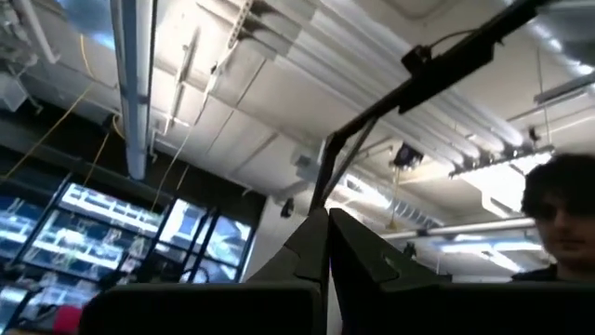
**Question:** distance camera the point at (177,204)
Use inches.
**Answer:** Roughly 167.9 in

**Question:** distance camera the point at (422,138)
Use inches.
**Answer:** Roughly 85.7 in

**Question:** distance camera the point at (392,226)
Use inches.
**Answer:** Roughly 156.7 in

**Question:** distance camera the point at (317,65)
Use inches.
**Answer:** Roughly 71.8 in

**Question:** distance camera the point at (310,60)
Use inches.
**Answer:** Roughly 71.2 in

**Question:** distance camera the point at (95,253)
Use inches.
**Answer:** Roughly 143.7 in

